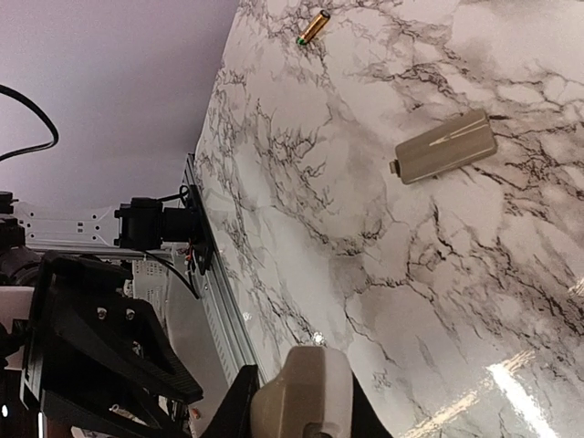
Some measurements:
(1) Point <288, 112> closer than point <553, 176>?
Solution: nope
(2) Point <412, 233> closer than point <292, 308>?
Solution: yep
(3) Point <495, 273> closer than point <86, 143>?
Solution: yep
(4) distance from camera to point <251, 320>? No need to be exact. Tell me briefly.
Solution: Approximately 14 inches.
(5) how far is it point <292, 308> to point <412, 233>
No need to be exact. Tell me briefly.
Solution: 6 inches or so.
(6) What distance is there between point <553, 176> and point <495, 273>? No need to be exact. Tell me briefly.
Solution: Around 2 inches.
